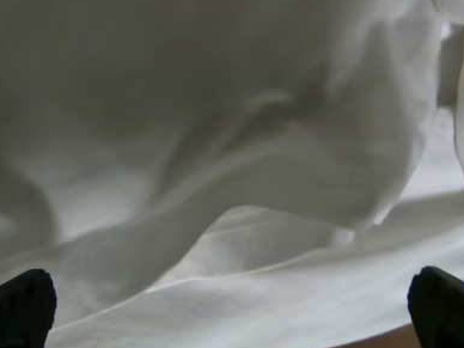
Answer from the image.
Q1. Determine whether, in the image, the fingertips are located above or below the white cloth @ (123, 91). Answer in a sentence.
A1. In the image, the fingertips are below the white cloth @ (123, 91).

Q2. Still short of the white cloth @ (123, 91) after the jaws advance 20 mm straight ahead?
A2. Yep

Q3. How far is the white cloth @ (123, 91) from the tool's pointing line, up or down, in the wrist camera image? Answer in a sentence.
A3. Go 38 mm up.

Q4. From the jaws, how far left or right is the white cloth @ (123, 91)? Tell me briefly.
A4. Just about 32 mm left.

